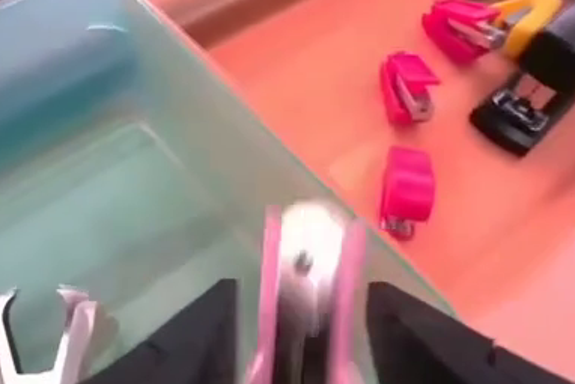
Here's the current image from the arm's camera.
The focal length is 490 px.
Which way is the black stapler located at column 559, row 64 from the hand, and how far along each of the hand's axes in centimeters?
Right by 11.8 cm, up by 5.1 cm, forward by 12.3 cm.
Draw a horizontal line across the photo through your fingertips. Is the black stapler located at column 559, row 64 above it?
Yes.
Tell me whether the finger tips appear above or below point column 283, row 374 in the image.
Above.
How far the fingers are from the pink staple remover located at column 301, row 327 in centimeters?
Approximately 1.3 cm.
